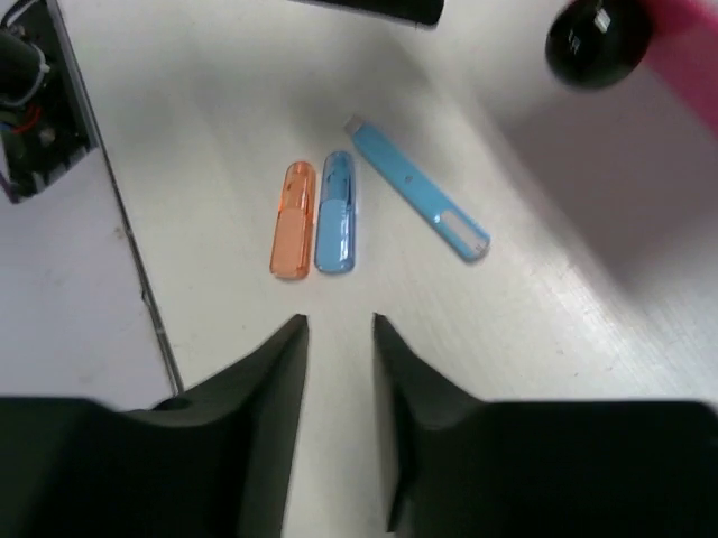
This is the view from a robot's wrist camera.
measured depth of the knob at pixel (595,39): 14 cm
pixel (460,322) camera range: 27 cm
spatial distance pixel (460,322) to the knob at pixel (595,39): 17 cm
